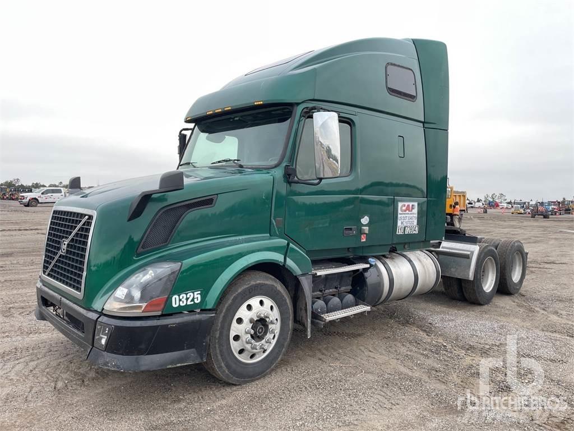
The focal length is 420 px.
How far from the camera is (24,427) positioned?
3.26 metres

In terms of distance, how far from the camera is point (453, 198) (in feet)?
38.7

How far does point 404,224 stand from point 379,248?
0.55m

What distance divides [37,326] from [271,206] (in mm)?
3748

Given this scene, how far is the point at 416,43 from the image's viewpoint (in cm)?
621

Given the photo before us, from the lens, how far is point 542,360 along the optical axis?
190 inches

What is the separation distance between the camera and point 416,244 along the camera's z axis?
6.45 m

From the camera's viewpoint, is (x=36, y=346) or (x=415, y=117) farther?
(x=415, y=117)

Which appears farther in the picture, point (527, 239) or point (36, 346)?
point (527, 239)

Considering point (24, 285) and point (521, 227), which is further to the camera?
point (521, 227)

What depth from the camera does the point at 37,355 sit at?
4.64 m

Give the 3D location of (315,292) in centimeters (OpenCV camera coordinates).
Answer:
(33, 90, 495)

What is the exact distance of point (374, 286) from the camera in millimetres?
5395

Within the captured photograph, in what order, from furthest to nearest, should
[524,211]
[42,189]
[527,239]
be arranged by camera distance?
[524,211] > [42,189] > [527,239]

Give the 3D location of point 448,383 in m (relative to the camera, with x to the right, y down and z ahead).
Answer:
(1.60, 1.66, 4.17)

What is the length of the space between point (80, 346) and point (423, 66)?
18.5 ft

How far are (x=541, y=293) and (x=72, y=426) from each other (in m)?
8.44

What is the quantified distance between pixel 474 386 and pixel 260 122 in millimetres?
3537

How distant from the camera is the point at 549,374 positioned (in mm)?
4418

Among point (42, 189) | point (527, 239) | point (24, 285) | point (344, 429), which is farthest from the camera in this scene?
point (42, 189)

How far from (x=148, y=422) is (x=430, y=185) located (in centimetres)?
486

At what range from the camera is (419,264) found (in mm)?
6188

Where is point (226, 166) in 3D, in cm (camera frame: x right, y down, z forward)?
(-69, -56, 478)
